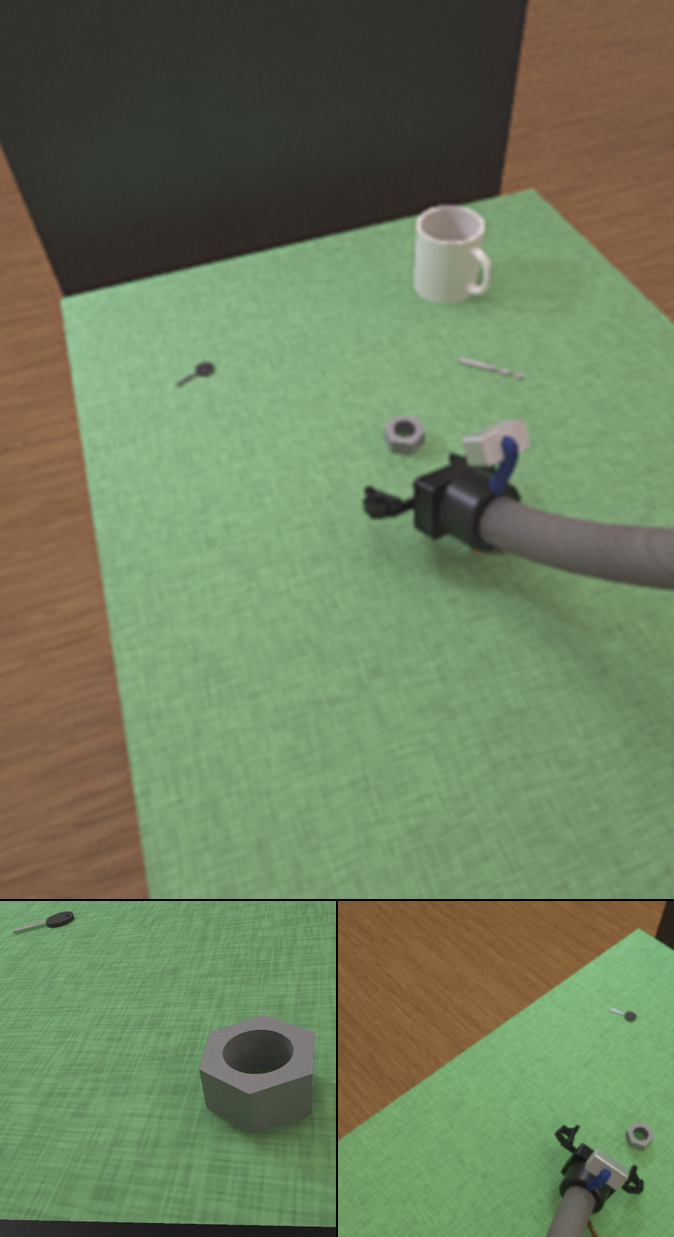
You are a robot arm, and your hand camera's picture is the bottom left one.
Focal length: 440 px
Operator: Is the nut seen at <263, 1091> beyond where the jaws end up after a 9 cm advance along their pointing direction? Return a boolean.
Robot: false
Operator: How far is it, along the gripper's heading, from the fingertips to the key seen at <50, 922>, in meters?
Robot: 0.278 m
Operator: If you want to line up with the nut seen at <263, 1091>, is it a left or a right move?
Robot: right
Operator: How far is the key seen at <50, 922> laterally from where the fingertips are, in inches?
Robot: 3.4 in left
